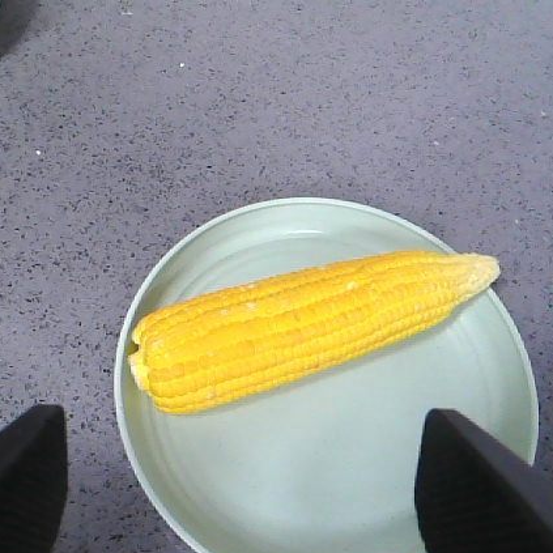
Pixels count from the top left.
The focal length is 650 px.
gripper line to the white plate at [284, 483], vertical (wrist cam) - down by 112 millimetres
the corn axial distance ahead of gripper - 145 millimetres
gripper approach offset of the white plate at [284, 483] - 136 millimetres
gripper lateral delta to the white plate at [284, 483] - right by 18 millimetres
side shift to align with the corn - left by 7 millimetres
